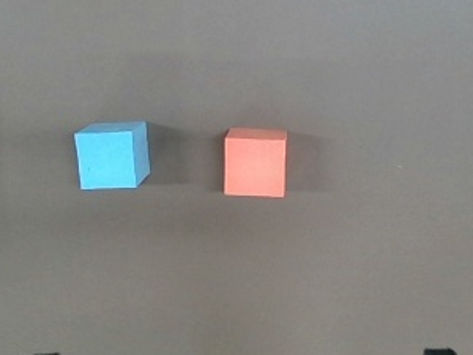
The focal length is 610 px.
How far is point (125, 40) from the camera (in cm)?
65.6
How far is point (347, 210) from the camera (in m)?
0.689
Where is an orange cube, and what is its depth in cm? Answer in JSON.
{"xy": [254, 152], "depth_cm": 61.7}
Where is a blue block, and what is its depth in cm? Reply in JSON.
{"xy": [114, 161], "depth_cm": 61.8}
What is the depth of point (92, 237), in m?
0.703
